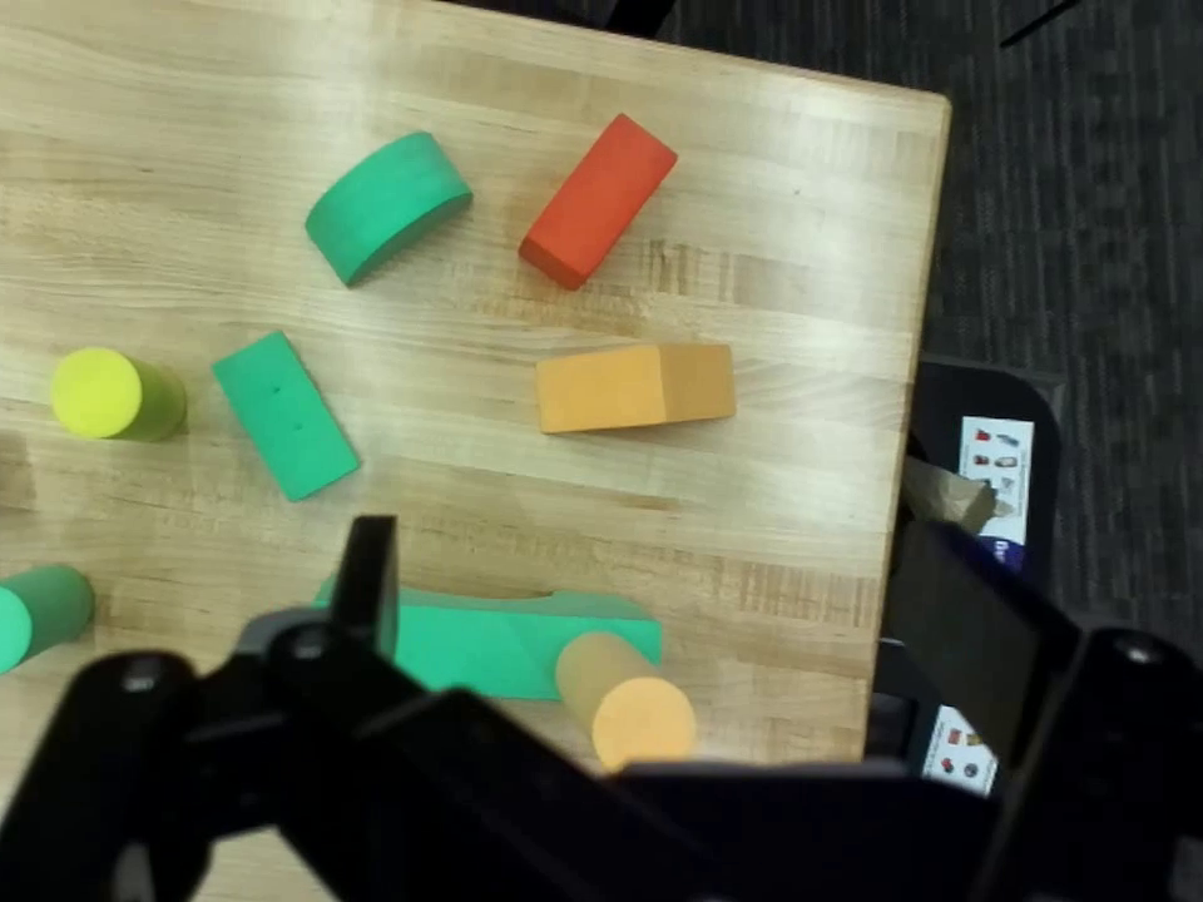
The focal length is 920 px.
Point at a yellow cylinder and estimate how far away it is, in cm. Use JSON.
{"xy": [112, 395], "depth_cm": 38.5}
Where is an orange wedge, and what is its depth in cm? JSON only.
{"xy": [632, 388], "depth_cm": 43.3}
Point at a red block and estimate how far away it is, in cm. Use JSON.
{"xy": [599, 202], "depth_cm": 43.2}
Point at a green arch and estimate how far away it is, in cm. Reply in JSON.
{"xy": [481, 644], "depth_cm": 39.2}
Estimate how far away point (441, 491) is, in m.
0.47
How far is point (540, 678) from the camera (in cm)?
39.3
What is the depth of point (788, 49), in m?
1.49
